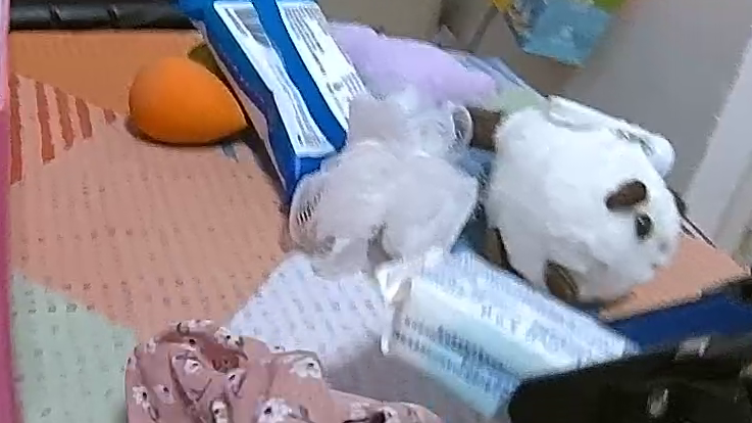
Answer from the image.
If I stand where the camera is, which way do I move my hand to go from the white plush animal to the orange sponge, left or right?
left
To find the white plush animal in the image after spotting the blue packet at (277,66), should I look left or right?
right
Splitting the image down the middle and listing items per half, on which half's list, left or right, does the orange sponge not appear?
right
